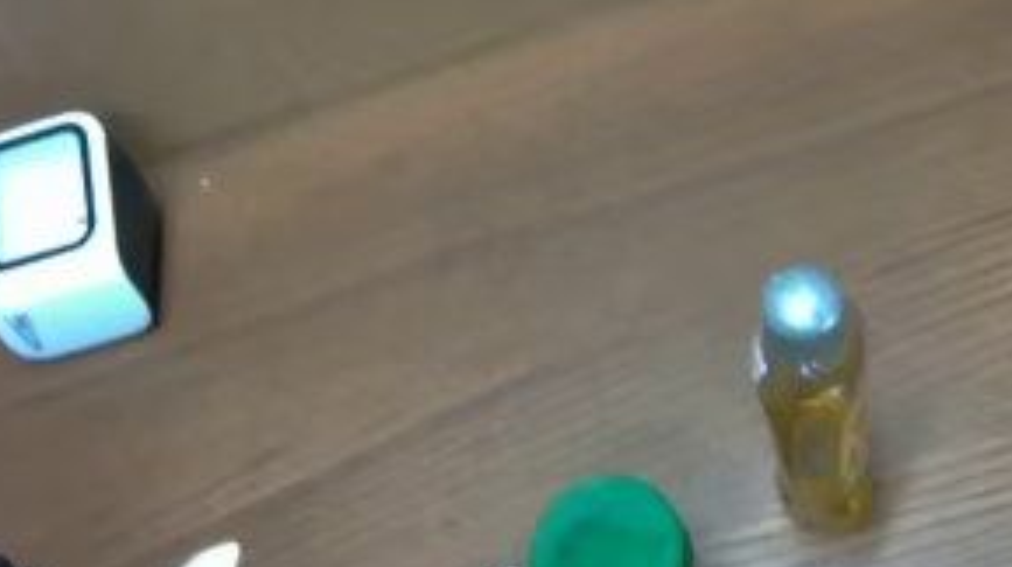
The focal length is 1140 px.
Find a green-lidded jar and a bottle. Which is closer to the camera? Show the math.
Green-lidded jar: pixel (614, 547), depth ≈ 46.6 cm
Bottle: pixel (807, 330), depth ≈ 41.8 cm
Comparison: 41.8 < 46.6
Answer: bottle
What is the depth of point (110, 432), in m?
0.656
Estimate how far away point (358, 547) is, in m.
0.579
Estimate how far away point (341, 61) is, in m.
0.758
